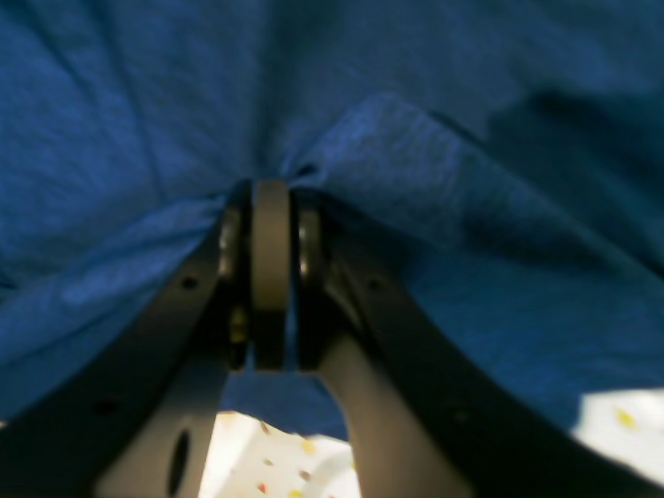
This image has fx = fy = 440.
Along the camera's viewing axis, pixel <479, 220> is 0.130 m out.
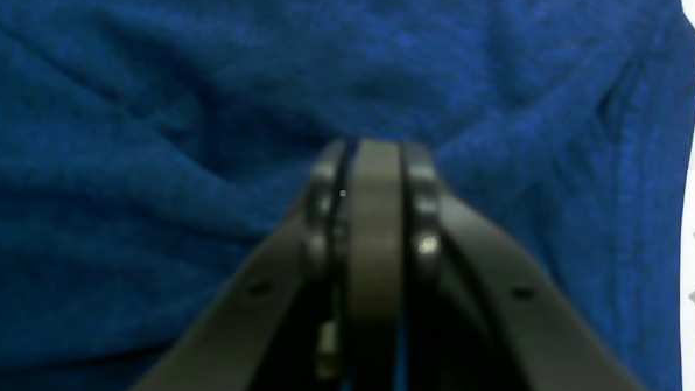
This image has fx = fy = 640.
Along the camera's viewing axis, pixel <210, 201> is 0.183 m out.
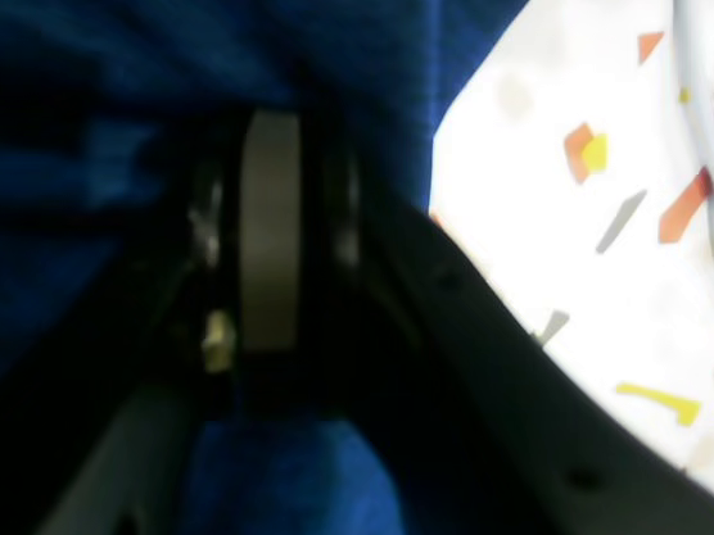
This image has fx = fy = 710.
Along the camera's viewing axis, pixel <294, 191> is 0.094 m out.
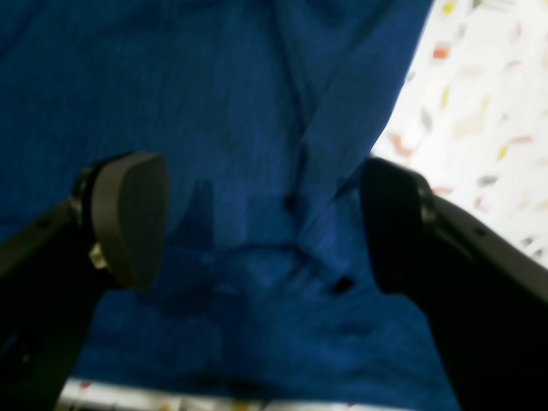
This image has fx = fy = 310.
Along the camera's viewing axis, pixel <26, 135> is 0.205 m out.
